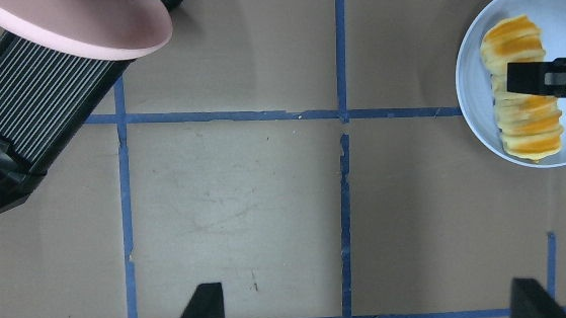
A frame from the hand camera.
Operator: Do I correct left or right to get aligned with the bread?
Robot: right
Operator: camera to the bread distance pls
[inches]
Robot: 19.0
